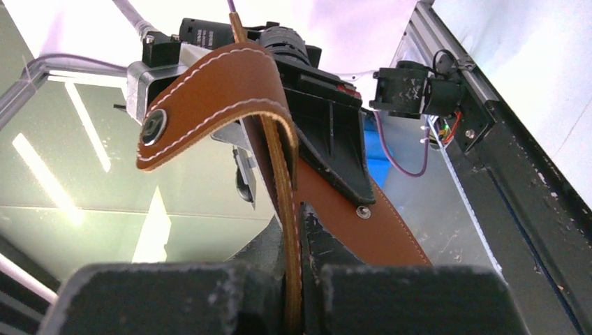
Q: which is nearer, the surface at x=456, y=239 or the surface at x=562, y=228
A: surface at x=562, y=228
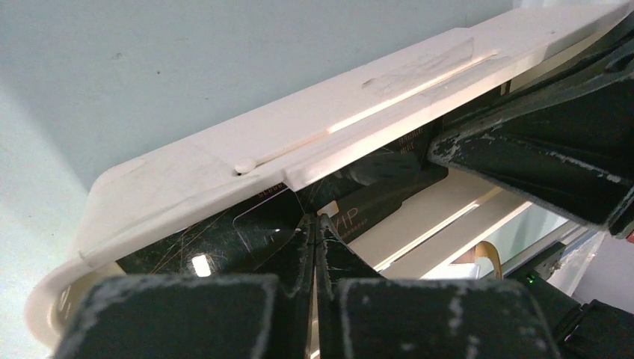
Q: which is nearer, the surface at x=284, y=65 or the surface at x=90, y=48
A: surface at x=90, y=48
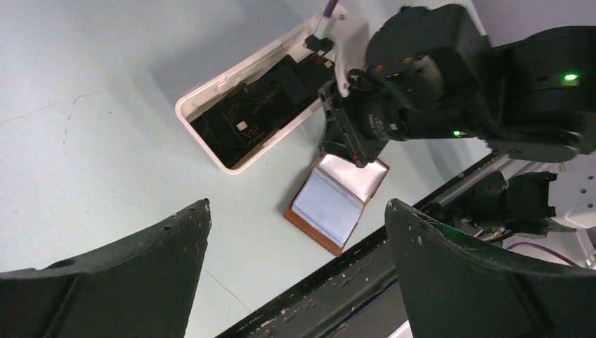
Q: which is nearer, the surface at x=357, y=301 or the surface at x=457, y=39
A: surface at x=457, y=39
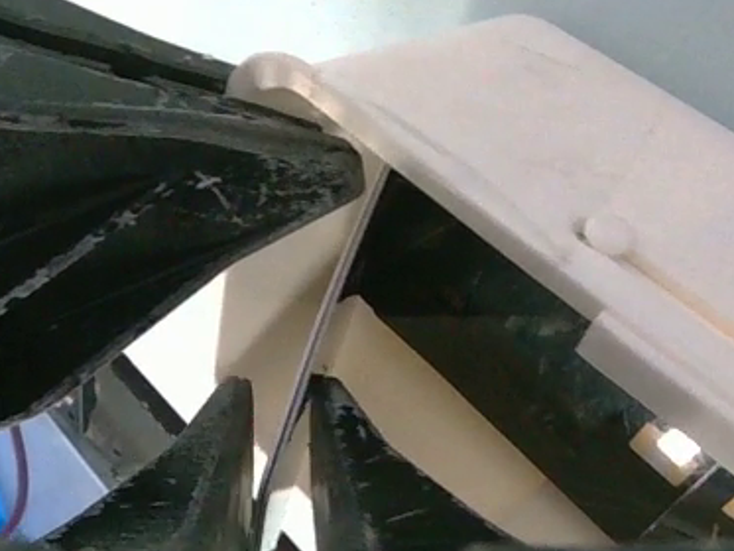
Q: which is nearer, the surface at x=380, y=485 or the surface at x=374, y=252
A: surface at x=380, y=485
